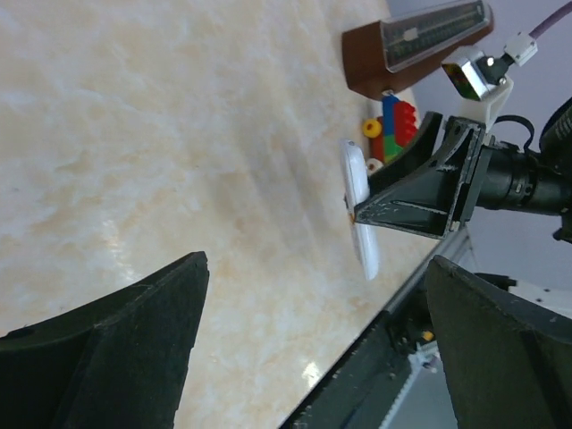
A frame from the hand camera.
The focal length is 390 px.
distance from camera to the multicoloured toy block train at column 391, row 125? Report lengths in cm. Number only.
57.4
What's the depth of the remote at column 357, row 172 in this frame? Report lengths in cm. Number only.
32.2
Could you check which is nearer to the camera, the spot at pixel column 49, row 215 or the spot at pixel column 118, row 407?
spot at pixel column 118, row 407
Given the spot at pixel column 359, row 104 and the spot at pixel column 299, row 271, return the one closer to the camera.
spot at pixel column 299, row 271
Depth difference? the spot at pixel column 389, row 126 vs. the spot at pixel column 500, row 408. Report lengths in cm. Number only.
49.2
